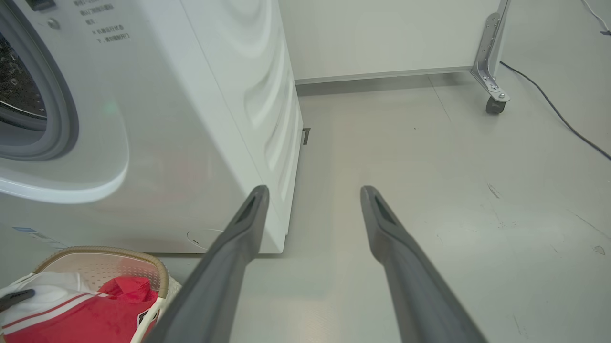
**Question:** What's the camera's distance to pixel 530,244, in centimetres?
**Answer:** Approx. 43.5cm.

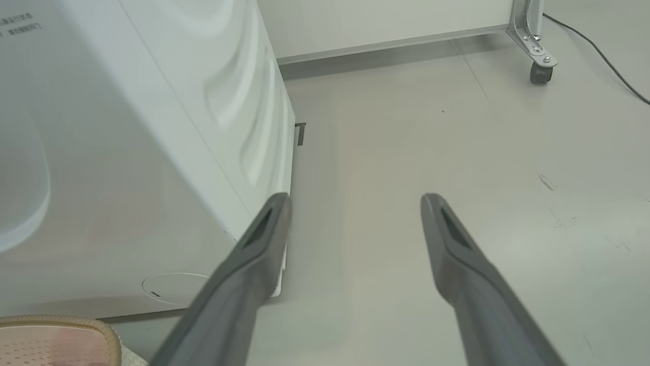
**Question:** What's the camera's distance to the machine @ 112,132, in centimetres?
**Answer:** Approx. 25.8cm.

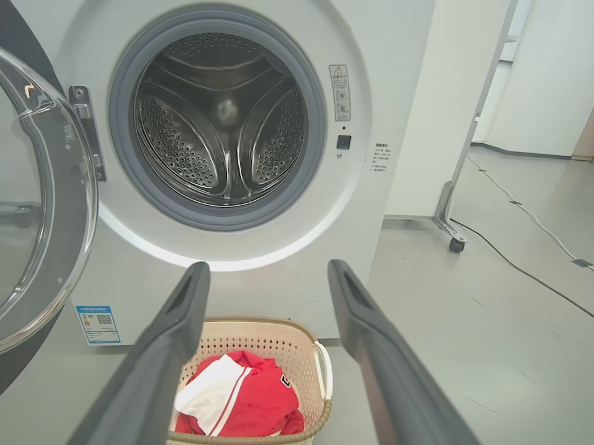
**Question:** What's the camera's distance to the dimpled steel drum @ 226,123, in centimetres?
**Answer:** Approx. 54.8cm.

